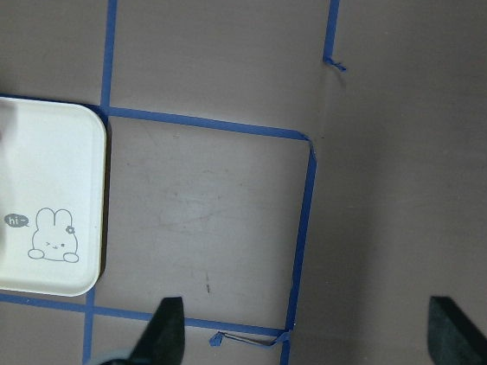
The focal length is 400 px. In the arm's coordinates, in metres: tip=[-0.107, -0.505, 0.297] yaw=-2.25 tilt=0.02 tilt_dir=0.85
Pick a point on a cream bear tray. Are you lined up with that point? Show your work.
Cream bear tray: pixel (53, 142)
Spot straight below the gripper: (295, 183)
Offset right in the image: about -0.278 m
Offset up in the image: about 0.050 m
Image right, in the arm's axes = (cos(yaw), sin(yaw)) = (cos(-2.25), sin(-2.25)) = (-0.628, -0.778)
Image up, in the arm's axes = (-sin(yaw), cos(yaw)) = (0.778, -0.628)
Move = offset right * image right + offset up * image up = -0.278 * (-0.628, -0.778) + 0.050 * (0.778, -0.628) = (0.213, 0.185) m
New position = tip + move = (-0.107, -0.505) + (0.213, 0.185) = (0.106, -0.320) m
Length of the move = sqrt(0.213^2 + 0.185^2) = 0.282 m
Lined up (within 0.02 m)? 0.282 >= 0.02, so no
